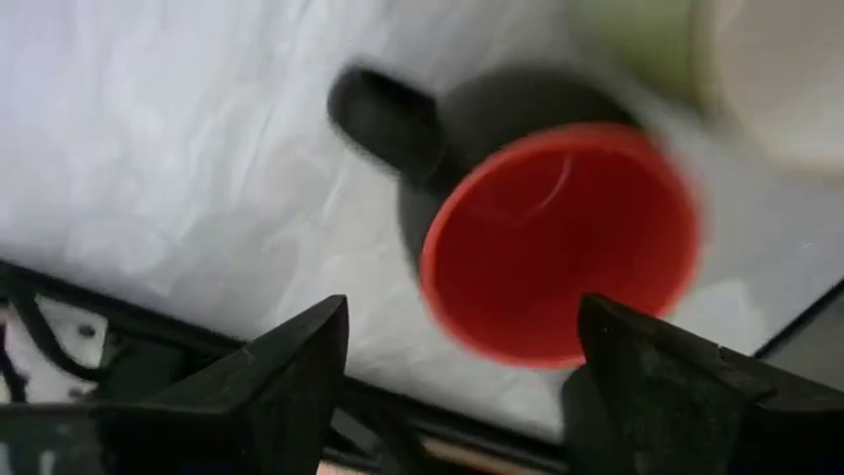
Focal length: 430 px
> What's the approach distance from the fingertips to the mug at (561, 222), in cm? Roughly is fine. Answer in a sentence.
Along the gripper's pointing direction, the mug at (561, 222) lies ahead of the fingertips by 11 cm.
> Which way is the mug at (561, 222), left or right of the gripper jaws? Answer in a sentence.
To line up with the mug at (561, 222), the gripper must shift right.
